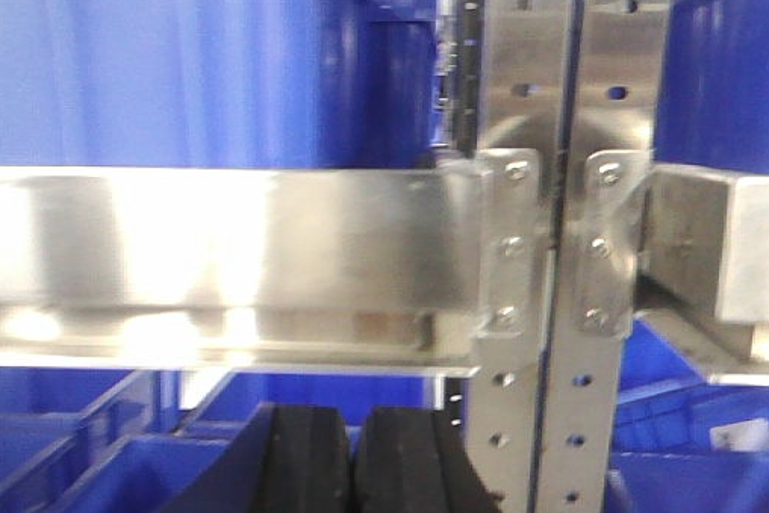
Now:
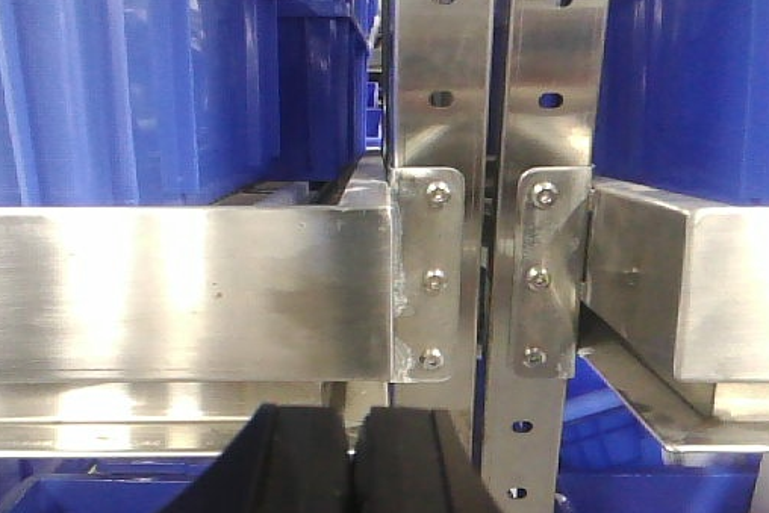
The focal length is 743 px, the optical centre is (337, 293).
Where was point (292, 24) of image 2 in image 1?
[378, 29]
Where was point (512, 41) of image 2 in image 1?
[584, 42]
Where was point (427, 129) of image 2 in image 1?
[509, 118]
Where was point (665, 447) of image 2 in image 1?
[708, 380]
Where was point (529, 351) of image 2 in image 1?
[590, 313]
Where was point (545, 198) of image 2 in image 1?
[609, 178]
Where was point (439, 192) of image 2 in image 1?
[517, 171]
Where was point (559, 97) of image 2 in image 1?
[624, 90]
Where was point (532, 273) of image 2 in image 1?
[595, 243]
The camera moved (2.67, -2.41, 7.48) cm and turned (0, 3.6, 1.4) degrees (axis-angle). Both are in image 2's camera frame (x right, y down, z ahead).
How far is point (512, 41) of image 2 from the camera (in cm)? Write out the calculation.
In image 1: (584, 42)
Lens distortion: small
Without the rotation = (584, 42) rotated by (0, -3.6, -1.4) degrees = (527, 41)
Shift in x = 527 - 512 = 15 px
Pixels from centre = 527 - 337 = 190 px
Depth = (focal length * move right - pixels from centre * move ahead) / shift = (743 * 2.67 - 190 * 7.48) / 15 = (1983.81 - 1421.2) / 15 = 562.61 / 15 = 37.5 cm
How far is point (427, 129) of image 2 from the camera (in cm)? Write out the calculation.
In image 1: (509, 118)
Lens distortion: small
Without the rotation = (509, 118) rotated by (0, -3.6, -1.4) degrees = (456, 117)
Shift in x = 456 - 427 = 29 px
Pixels from centre = 456 - 337 = 119 px
Depth = (focal length * move right - pixels from centre * move ahead) / shift = (743 * 2.67 - 119 * 7.48) / 29 = (1983.81 - 890.12) / 29 = 1093.69 / 29 = 37.7 cm
